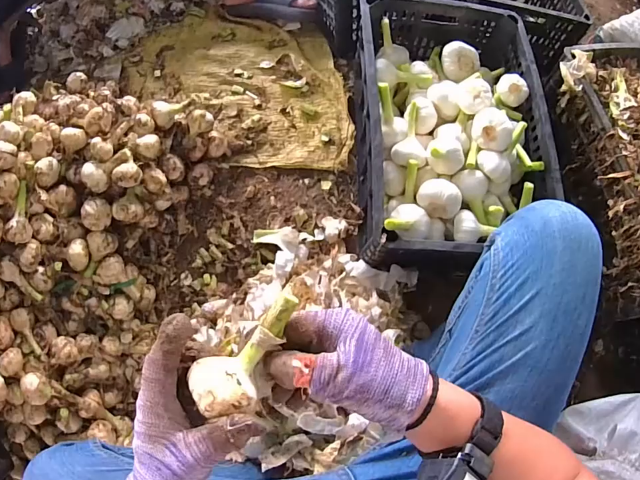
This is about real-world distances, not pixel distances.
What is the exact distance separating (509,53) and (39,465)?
3.239ft

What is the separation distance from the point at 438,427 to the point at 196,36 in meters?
1.007

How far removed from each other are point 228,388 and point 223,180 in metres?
0.602

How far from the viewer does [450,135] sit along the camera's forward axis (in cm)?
58.7

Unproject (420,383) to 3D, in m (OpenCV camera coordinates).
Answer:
(0.071, 0.097, 0.263)

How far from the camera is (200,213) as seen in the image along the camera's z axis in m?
0.774

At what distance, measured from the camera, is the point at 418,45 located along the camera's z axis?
72.6 centimetres

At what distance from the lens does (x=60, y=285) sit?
0.636 meters

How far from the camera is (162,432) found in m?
0.244

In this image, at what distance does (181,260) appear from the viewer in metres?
0.750

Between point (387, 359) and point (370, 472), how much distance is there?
209mm

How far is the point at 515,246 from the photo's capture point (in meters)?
0.406

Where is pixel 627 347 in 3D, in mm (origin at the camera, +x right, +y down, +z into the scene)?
(649, 211, 657)

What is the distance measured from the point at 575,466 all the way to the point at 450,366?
0.191 metres

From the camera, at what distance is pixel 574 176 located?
0.662m

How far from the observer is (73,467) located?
0.353 meters

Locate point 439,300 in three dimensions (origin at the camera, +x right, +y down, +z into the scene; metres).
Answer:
(0.224, 0.111, 0.741)
